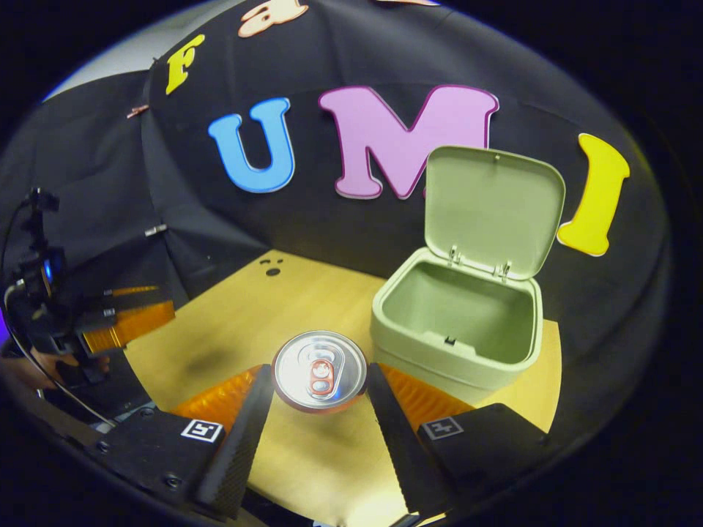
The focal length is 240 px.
[INFO] proximity winner the point at column 430, row 374 vs the point at column 363, row 202: the point at column 430, row 374
[INFO] camera-nearest of the point at column 158, row 405 and the point at column 138, row 279: the point at column 158, row 405
[INFO] depth reading for the point at column 203, row 271: 928 mm
[INFO] the point at column 430, row 209-the point at column 422, row 242 closer to camera: the point at column 430, row 209
[INFO] dist the point at column 422, row 242 to the point at column 138, row 279: 1002 mm
[INFO] true distance the point at column 203, row 271 to the point at column 363, row 202: 831 mm
